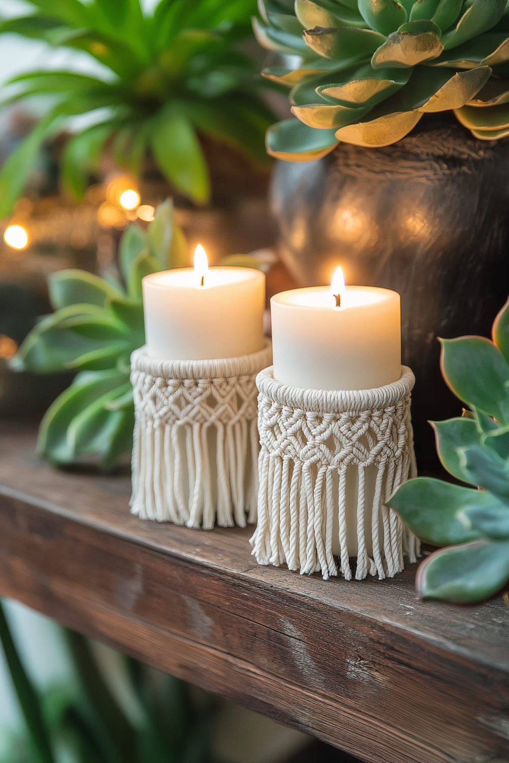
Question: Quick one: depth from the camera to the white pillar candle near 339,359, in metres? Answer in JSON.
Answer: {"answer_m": 0.567}

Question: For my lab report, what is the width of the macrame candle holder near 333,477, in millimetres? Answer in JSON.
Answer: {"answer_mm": 81}

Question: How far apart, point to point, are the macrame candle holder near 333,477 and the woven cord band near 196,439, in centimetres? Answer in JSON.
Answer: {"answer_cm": 9.4}

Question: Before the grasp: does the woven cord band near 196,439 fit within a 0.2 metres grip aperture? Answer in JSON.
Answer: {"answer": true}

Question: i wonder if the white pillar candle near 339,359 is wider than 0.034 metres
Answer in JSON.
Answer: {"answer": true}

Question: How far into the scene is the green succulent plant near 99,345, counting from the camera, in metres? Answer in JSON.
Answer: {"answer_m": 0.742}

